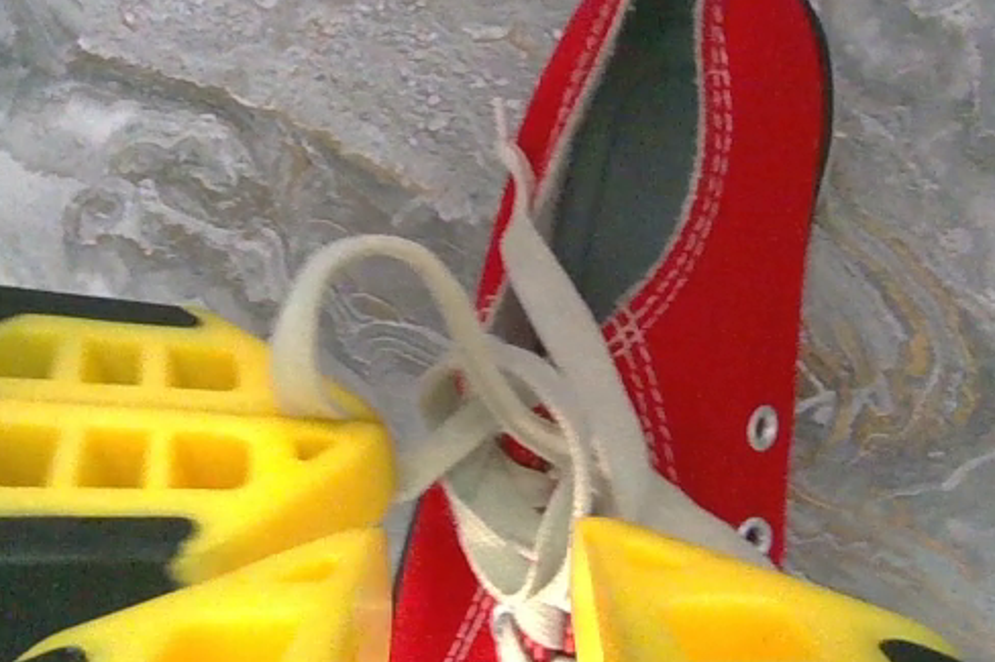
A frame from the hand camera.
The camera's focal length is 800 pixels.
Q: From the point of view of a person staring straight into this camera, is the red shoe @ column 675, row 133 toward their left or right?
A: Left
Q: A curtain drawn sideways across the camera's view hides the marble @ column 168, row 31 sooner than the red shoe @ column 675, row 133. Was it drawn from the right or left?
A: Left
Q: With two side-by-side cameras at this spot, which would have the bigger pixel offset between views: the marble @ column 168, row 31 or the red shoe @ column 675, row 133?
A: The red shoe
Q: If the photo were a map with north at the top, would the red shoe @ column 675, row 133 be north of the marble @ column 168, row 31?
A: No
